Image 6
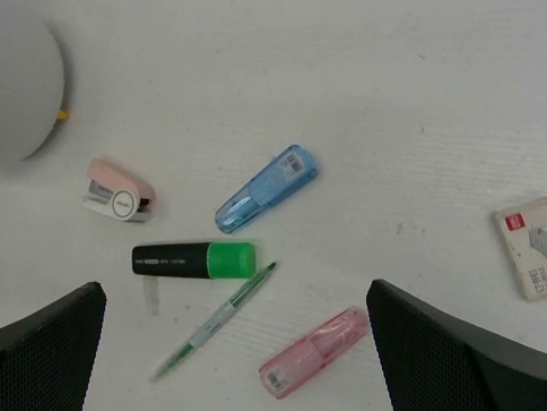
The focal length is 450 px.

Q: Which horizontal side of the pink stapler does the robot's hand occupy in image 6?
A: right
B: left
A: A
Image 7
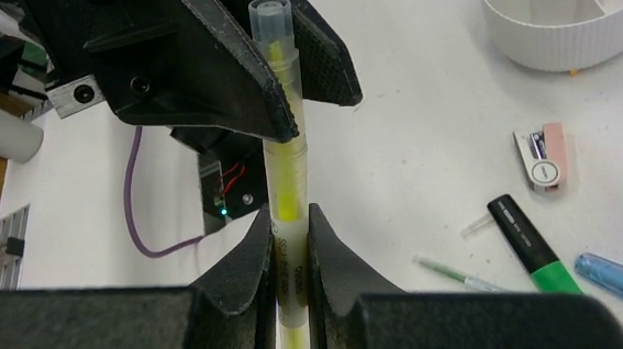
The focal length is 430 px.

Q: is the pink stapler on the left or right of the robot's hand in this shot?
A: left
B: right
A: B
